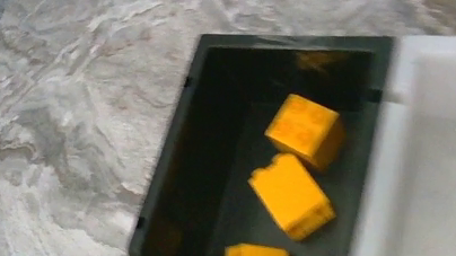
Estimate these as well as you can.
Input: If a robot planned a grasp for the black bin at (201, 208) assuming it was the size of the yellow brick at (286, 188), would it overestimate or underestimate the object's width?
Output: Underestimate.
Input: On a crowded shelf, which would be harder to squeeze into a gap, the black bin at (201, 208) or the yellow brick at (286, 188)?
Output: The black bin.
